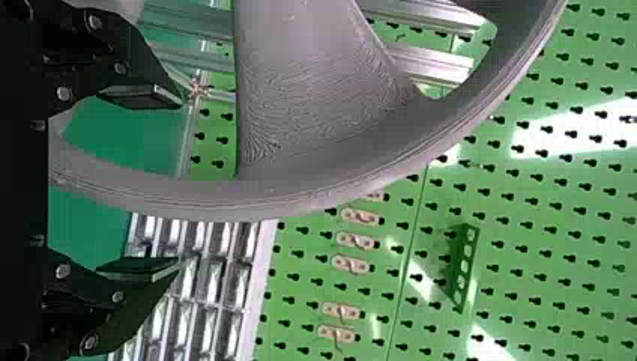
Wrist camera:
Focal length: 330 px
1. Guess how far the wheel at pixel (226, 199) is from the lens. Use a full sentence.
As far as I can tell, the wheel at pixel (226, 199) is 12.0 centimetres from the camera.
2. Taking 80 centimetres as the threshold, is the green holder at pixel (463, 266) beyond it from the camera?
No
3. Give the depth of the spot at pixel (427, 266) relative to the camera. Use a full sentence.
The camera sees the spot at pixel (427, 266) at a depth of 66.7 centimetres.
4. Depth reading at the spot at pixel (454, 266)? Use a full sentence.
The picture puts the spot at pixel (454, 266) at a depth of 65.2 centimetres.
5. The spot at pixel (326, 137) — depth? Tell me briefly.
The spot at pixel (326, 137) sits 14.4 centimetres from the camera.
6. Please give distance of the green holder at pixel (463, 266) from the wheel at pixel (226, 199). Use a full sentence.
The green holder at pixel (463, 266) and the wheel at pixel (226, 199) sit about 61.3 centimetres from each other.
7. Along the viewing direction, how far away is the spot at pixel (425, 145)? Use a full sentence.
From the lens, the spot at pixel (425, 145) is about 12.0 centimetres away.
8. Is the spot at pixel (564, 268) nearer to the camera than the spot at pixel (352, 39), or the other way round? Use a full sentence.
Comparing the spot at pixel (352, 39) with the spot at pixel (564, 268), the nearer to the camera is the spot at pixel (352, 39).
